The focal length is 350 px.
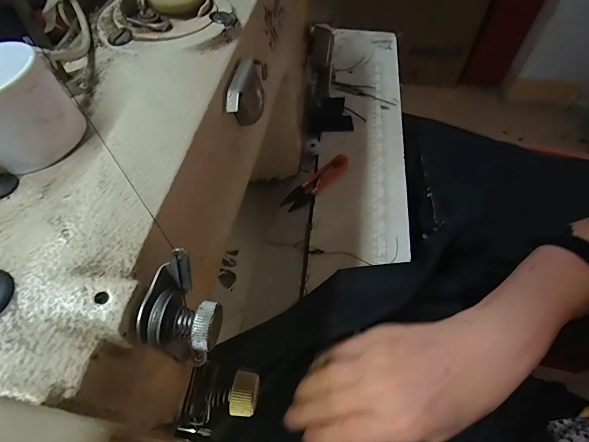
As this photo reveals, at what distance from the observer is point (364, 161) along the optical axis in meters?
0.455

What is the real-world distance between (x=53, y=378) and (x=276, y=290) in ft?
0.889

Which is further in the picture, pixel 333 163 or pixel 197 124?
pixel 333 163

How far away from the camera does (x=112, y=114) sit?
138mm

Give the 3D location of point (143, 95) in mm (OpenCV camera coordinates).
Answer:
(-62, -52, 146)

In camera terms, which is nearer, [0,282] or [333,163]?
[0,282]

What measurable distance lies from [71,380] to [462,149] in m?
0.693

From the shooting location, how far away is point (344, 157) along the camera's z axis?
440mm

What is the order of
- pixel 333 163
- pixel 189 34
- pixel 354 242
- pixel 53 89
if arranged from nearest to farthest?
pixel 53 89 < pixel 189 34 < pixel 354 242 < pixel 333 163

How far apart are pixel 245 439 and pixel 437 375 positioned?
0.156m

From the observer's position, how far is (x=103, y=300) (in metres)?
0.097

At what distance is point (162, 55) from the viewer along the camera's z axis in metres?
0.161

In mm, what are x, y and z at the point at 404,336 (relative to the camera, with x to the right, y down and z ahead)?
(74, 78, 240)

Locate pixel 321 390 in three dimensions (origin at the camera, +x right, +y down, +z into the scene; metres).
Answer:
(0.019, 0.117, 0.244)

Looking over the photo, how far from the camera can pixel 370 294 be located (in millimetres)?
290

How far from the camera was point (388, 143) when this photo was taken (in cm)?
47.1

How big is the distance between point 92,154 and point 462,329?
0.775 feet

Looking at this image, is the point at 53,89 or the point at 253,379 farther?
the point at 253,379

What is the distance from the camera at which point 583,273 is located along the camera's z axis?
0.274 metres

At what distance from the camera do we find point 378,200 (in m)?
0.417

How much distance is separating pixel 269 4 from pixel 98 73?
0.126 meters

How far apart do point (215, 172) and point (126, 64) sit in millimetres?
62

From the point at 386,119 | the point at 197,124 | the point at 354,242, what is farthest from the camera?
the point at 386,119
